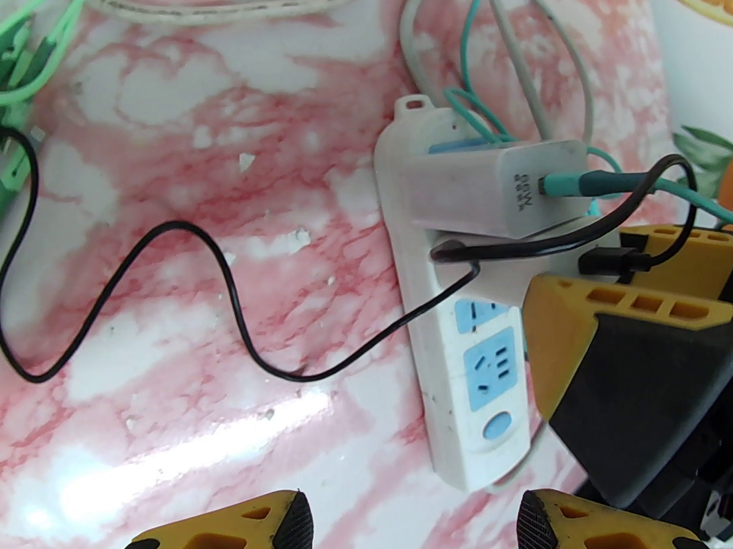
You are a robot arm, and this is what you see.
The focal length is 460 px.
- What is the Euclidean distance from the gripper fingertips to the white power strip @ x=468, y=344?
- The white power strip @ x=468, y=344 lies roughly 4.6 inches from the fingertips.
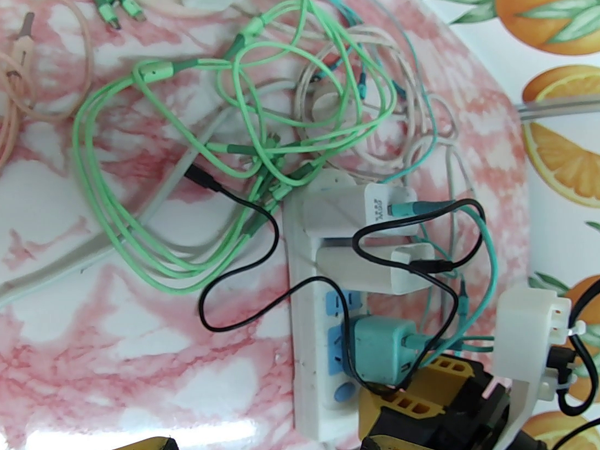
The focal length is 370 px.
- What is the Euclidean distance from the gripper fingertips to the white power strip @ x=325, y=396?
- The white power strip @ x=325, y=396 lies roughly 6.3 inches from the fingertips.
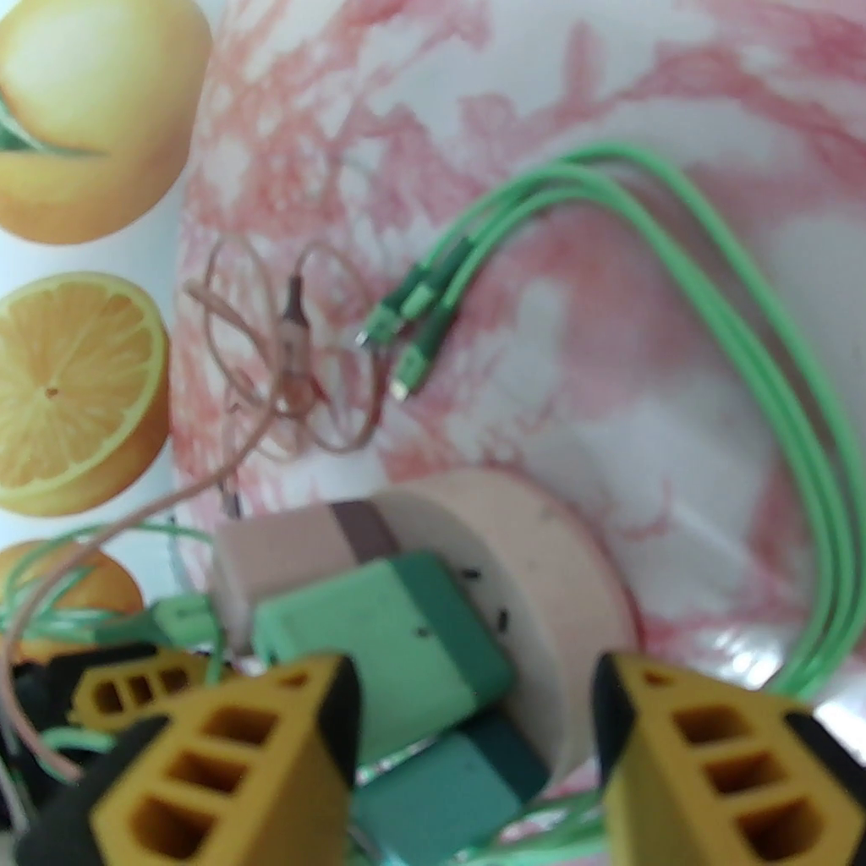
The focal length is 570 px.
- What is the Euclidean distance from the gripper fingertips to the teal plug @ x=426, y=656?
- The teal plug @ x=426, y=656 lies roughly 0.9 inches from the fingertips.
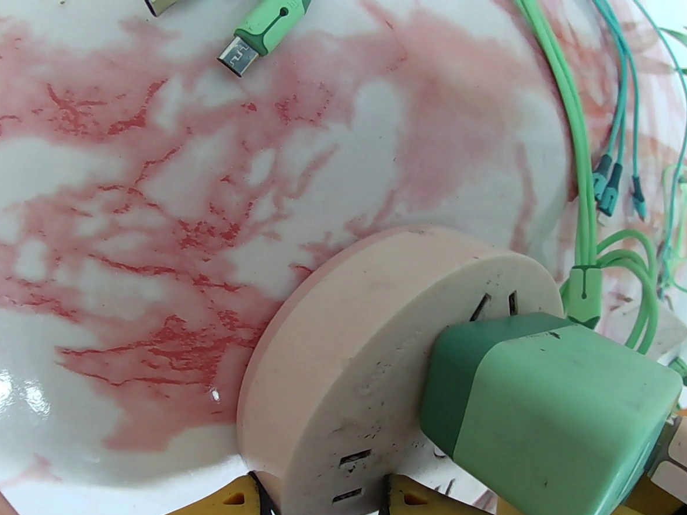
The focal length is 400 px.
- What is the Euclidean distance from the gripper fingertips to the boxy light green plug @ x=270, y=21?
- The boxy light green plug @ x=270, y=21 lies roughly 4.1 inches from the fingertips.
